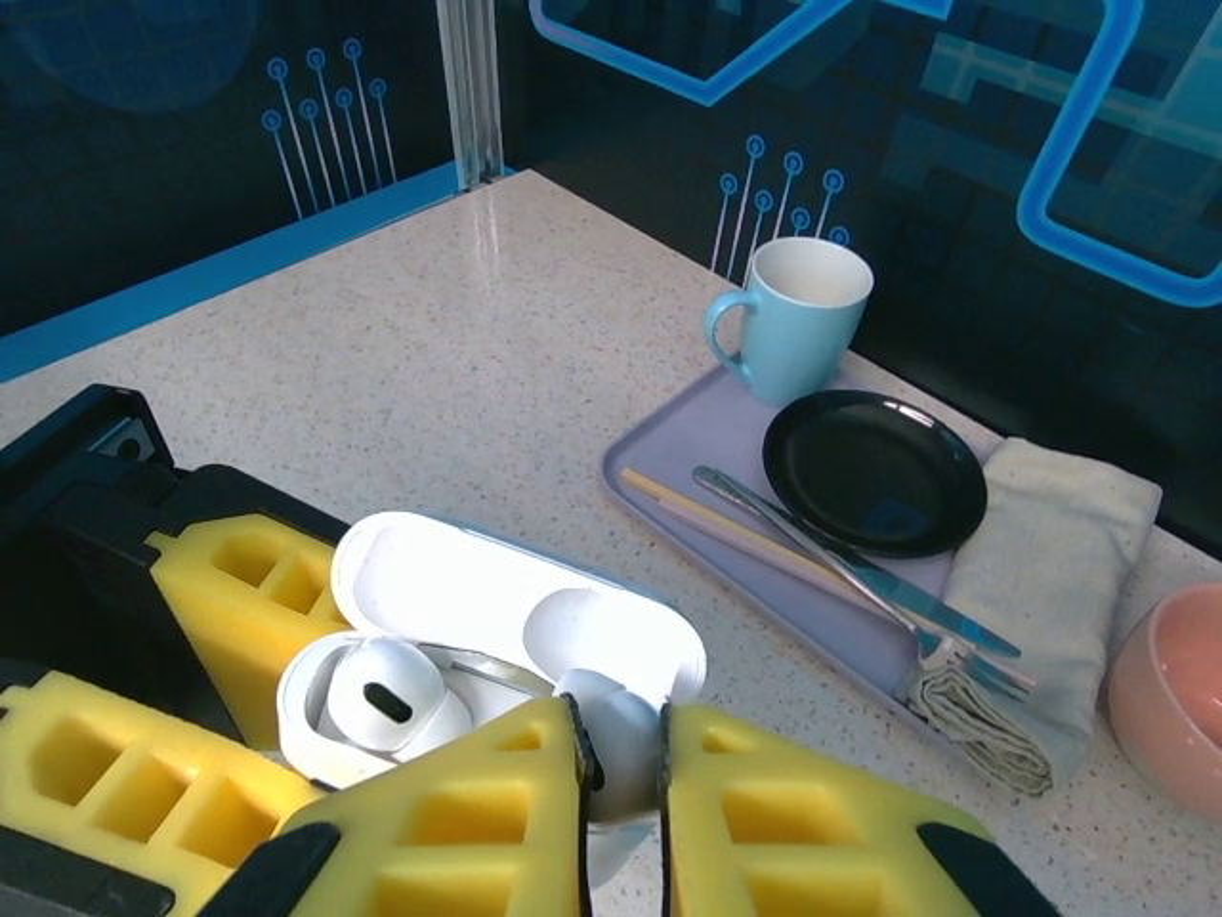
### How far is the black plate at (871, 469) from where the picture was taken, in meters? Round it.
roughly 0.52 m

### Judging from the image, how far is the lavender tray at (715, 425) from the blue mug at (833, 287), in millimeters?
roughly 128 mm

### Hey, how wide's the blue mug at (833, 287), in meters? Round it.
roughly 0.12 m

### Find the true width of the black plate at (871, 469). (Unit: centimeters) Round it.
roughly 15 cm

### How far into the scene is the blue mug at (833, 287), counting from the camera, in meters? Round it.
roughly 0.53 m

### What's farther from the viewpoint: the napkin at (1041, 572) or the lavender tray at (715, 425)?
the lavender tray

